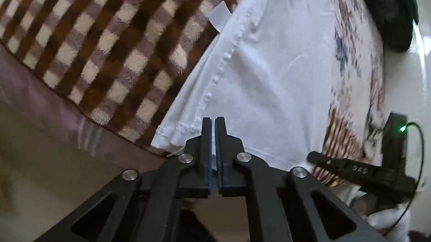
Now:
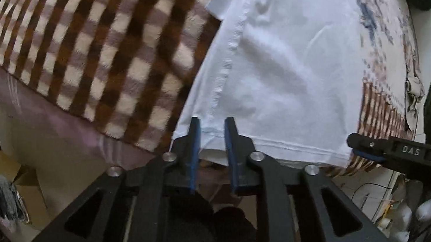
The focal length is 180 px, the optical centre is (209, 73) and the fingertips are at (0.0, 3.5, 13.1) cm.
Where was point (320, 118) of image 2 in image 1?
[288, 132]
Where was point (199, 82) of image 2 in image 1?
[192, 84]
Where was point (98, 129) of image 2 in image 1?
[84, 113]
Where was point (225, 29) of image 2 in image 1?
[223, 41]
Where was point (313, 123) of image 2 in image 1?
[281, 137]
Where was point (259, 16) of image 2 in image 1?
[250, 35]
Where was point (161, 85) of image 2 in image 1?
[153, 80]
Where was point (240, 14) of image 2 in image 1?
[238, 30]
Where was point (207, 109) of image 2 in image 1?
[196, 110]
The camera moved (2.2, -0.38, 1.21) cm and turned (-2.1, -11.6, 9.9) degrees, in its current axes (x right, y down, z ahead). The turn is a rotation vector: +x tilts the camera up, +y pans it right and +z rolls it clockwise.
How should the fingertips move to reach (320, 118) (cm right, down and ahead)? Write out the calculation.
Match in image 1: (288, 132)
Lens distortion: too large to triangulate
Depth by eye ≈ 16.8 cm
Right of the camera ≈ 12.3 cm
Down from the camera ≈ 4.9 cm
Offset = (right, down, depth) − fingertips = (12.3, 4.9, 16.8) − (0.0, 3.5, 13.1) = (12.3, 1.4, 3.7) cm
Between the fingers? no
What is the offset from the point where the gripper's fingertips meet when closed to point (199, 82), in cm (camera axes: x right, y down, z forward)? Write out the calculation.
Match in image 1: (192, 84)
Lens distortion: small
Corrected for the turn = (192, 84) rotated by (2.1, 11.6, -9.9) degrees = (230, 77)
Parallax in x = 230 − 199 = 31 px
Pixels from centre = 230 − 209 = 21 px
Depth = (focal length × move right − pixels from centre × move ahead) ÷ parallax = (180 × 2.2 − 21 × 1.21) ÷ 31 = (396 − 25.41) ÷ 31 = 370.59 ÷ 31 = 12.0 cm
Right of the camera = (x − centre x) × depth ÷ focal length = (199 − 209) × 12.0 ÷ 180 = -0.7 cm
Down from the camera = (y − centre y) × depth ÷ focal length = (82 − 73) × 12.0 ÷ 180 = 0.6 cm
Offset = (right, down, depth) − fingertips = (-0.7, 0.6, 12.0) − (0.0, 3.5, 13.1) = (-0.7, -2.9, -1.1) cm
Between the fingers? no
